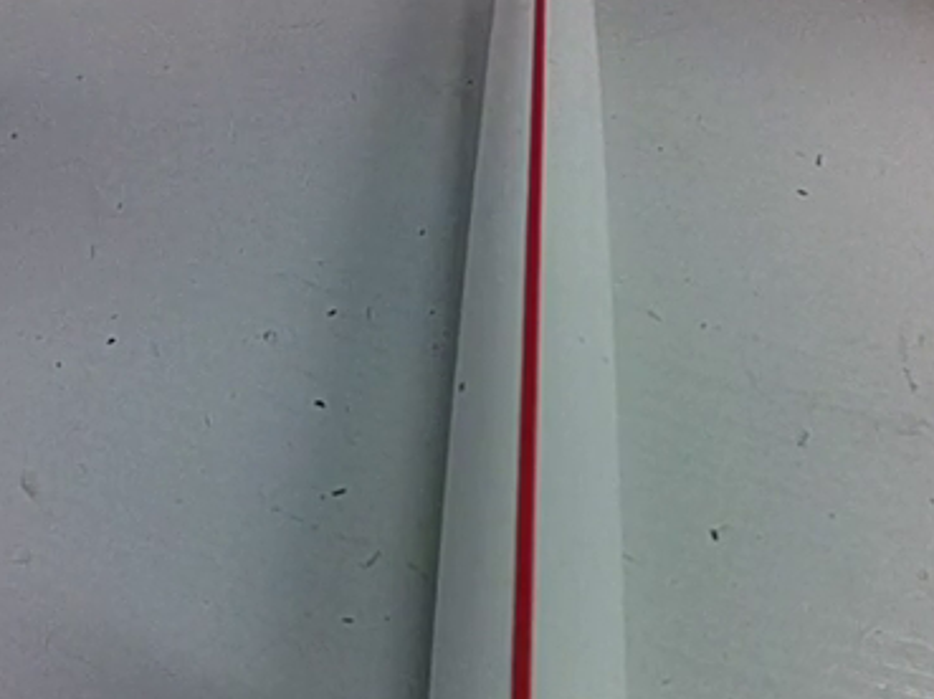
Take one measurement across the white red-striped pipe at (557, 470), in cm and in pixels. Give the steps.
Real size ≈ 2.5 cm
Edge pixels: (449, 466), (616, 473)
Size in pixels = √((616 − 449)² + (473 − 466)²) = 167 px
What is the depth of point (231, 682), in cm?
11.7
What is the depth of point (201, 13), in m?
0.225
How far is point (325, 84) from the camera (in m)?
0.196
